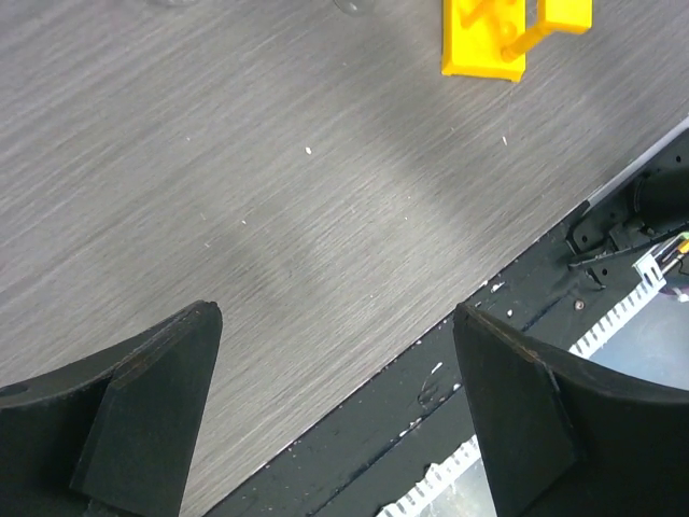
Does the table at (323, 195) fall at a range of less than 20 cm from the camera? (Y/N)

N

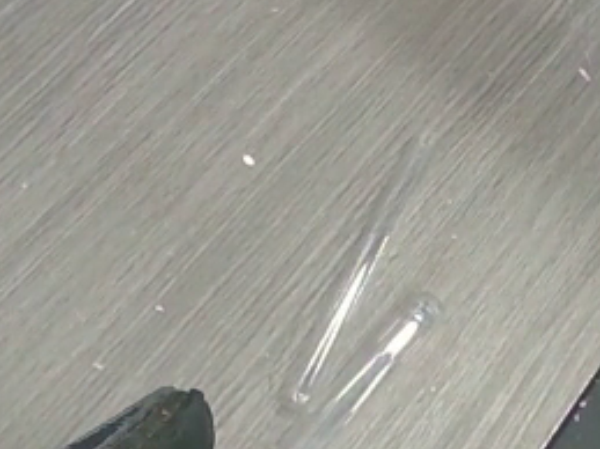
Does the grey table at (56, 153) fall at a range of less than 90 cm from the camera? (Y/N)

Y

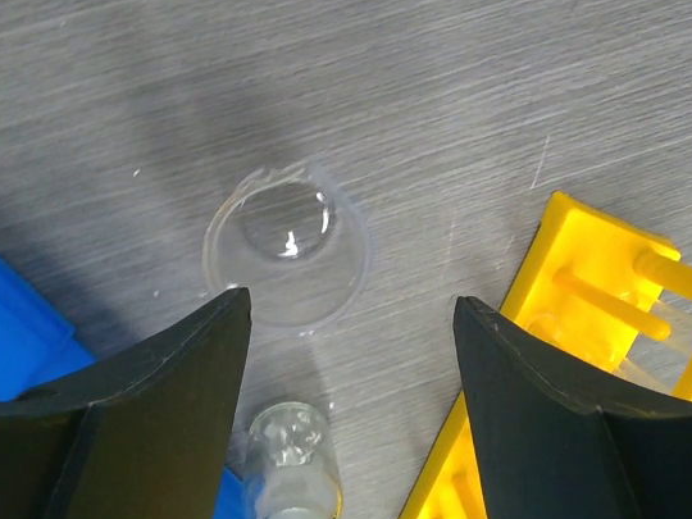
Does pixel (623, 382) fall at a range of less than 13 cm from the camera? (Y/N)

Y

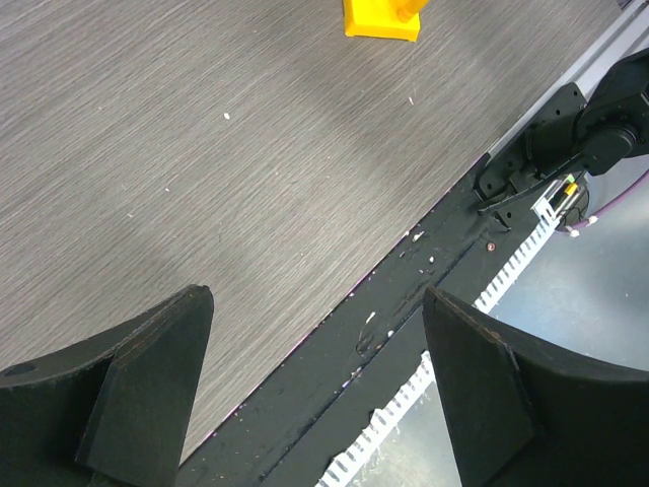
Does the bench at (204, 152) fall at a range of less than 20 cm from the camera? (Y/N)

N

